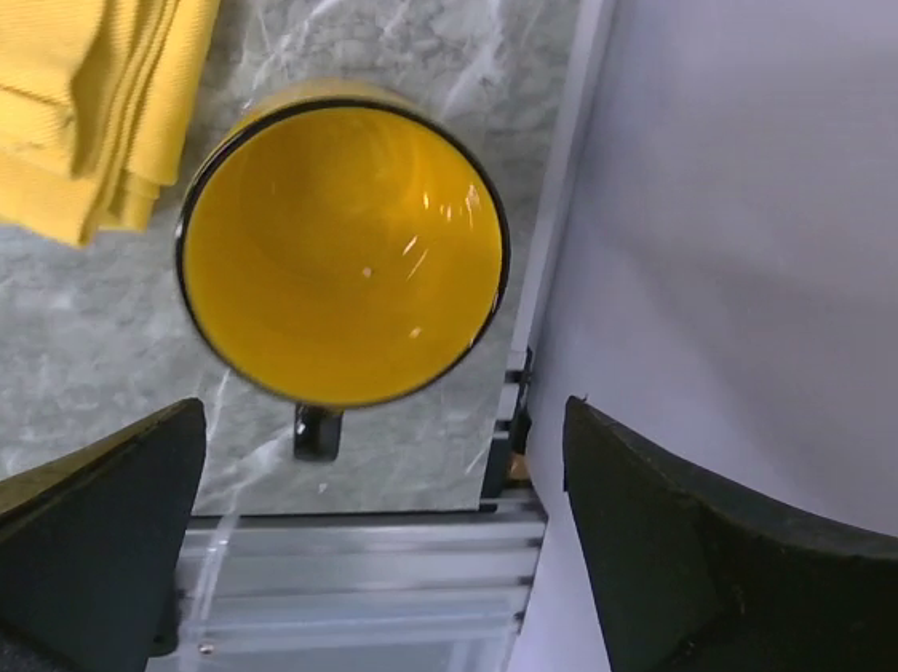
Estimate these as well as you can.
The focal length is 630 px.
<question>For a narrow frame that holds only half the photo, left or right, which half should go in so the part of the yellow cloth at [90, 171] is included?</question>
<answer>left</answer>
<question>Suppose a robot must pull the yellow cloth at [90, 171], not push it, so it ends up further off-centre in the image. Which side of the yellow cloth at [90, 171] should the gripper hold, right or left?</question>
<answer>left</answer>
